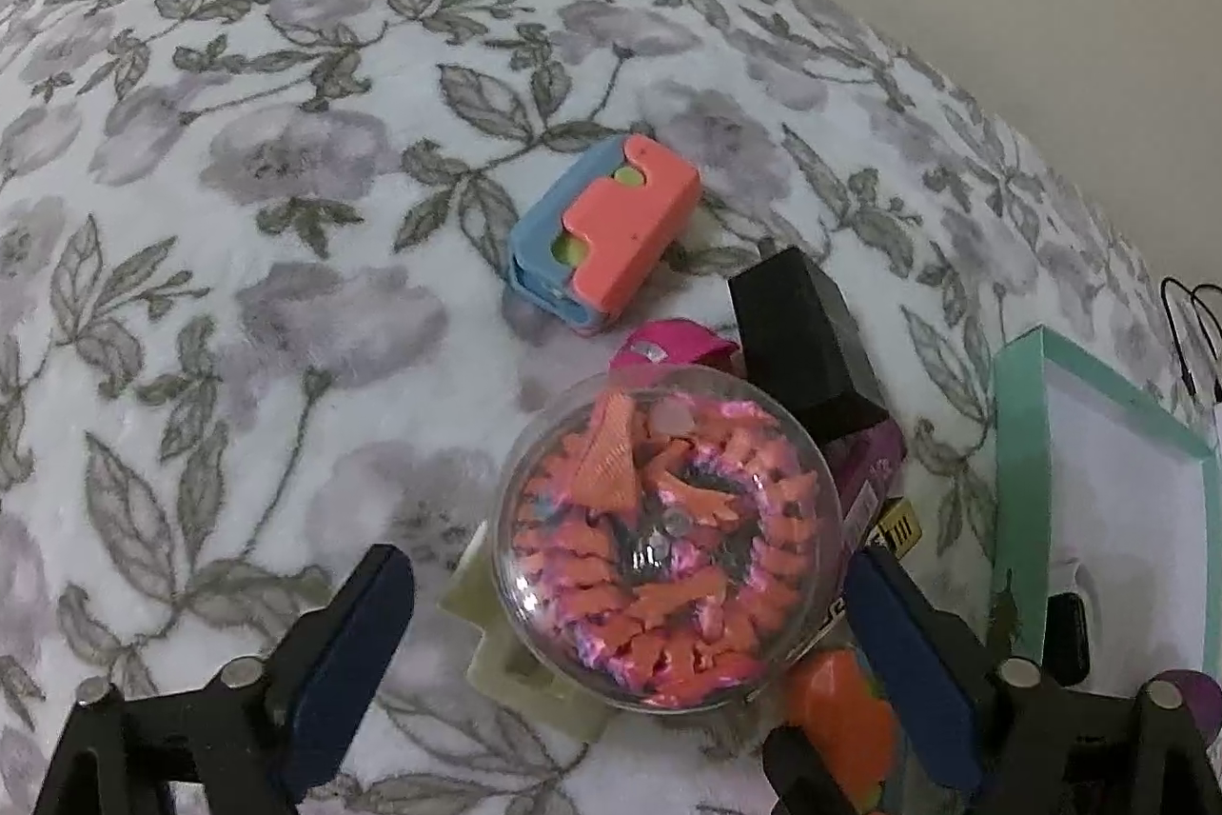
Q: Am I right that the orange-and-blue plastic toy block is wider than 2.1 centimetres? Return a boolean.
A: True
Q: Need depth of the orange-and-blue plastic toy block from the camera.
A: 17 centimetres.
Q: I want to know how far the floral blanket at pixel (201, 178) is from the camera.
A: 16 centimetres.
